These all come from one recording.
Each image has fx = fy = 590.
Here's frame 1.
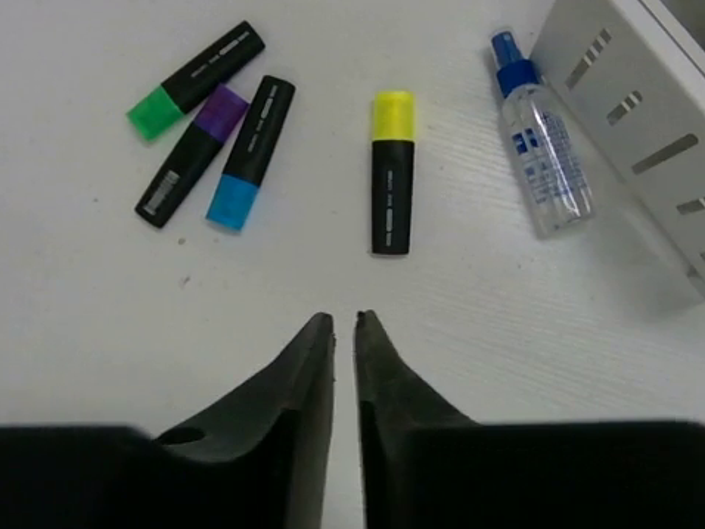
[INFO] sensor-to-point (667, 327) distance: 0.36 meters
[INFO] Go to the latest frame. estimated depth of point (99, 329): 0.40 meters
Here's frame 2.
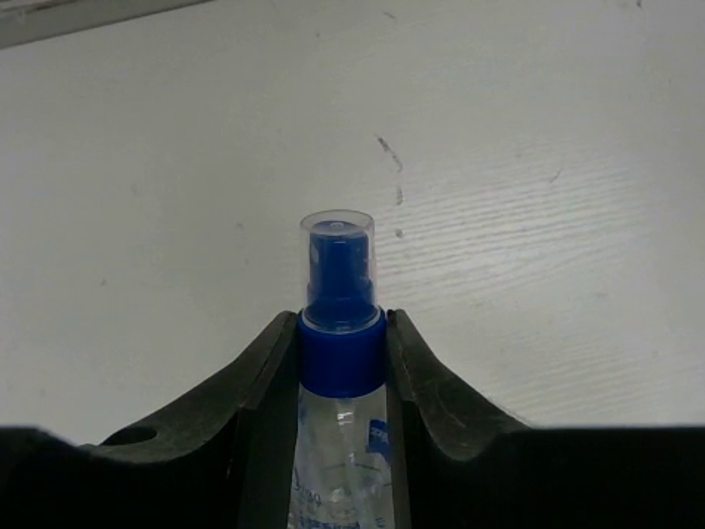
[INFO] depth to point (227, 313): 0.33 meters
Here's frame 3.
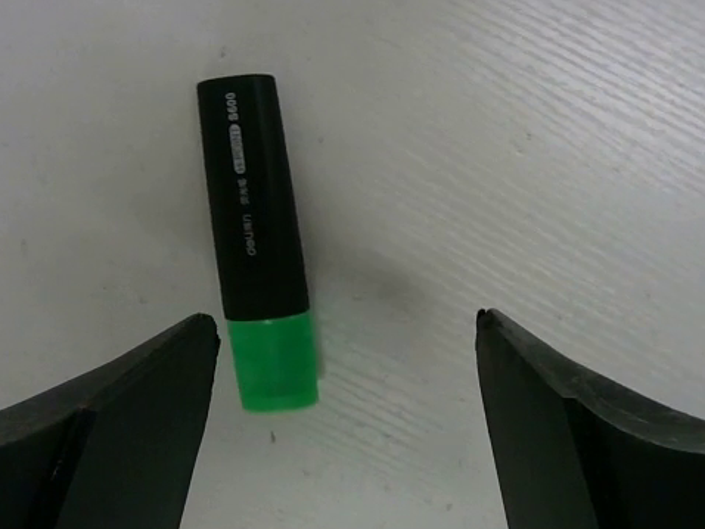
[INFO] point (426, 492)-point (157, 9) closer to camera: Point (157, 9)
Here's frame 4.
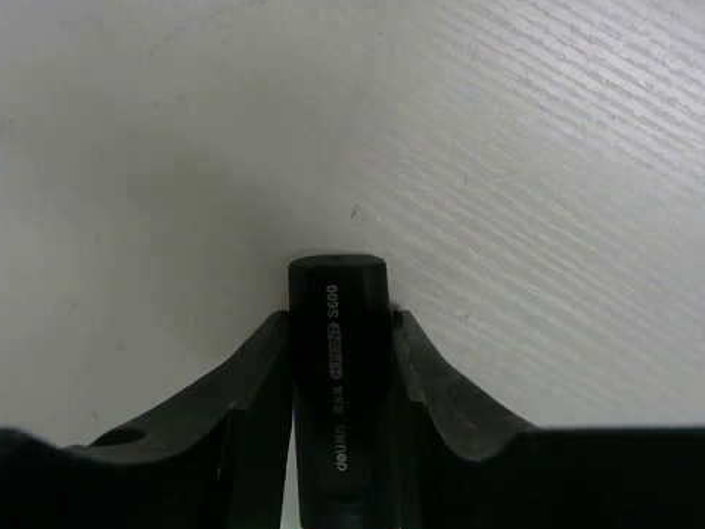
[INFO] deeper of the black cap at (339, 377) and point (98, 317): Point (98, 317)
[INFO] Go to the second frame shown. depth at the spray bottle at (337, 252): 0.13 meters
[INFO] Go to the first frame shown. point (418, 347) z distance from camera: 0.38 meters
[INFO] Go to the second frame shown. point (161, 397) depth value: 0.33 meters
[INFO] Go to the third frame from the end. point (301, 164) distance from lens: 0.34 meters
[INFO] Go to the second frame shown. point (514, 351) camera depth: 0.32 meters
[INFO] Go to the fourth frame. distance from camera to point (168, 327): 0.15 meters
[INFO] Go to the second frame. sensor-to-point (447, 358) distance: 0.32 meters
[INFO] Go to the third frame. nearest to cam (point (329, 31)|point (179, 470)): Point (179, 470)
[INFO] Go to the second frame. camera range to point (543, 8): 0.35 meters
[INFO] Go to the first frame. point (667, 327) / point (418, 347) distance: 0.15 meters
